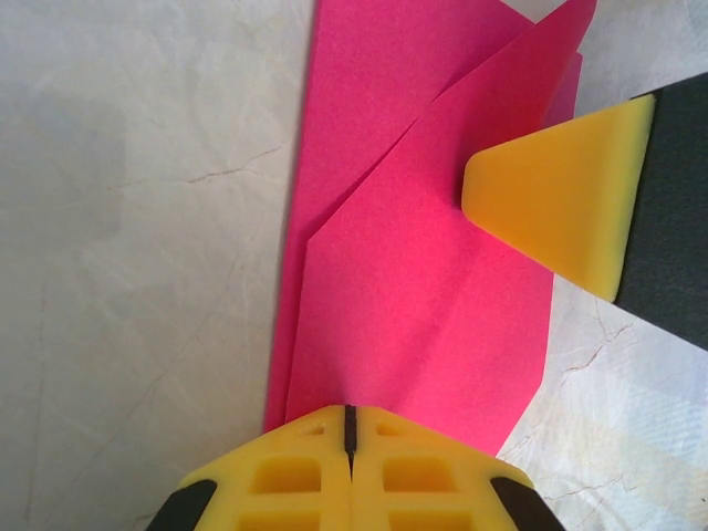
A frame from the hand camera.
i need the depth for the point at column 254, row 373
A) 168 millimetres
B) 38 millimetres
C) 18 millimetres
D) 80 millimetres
D) 80 millimetres
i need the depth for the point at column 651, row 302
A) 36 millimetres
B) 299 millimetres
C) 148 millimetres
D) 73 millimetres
D) 73 millimetres
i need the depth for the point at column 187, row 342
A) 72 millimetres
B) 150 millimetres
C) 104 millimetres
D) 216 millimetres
A) 72 millimetres
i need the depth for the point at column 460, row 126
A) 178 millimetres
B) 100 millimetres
B) 100 millimetres
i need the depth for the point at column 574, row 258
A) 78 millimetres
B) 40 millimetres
A) 78 millimetres
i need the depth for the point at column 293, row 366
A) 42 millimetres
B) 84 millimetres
B) 84 millimetres
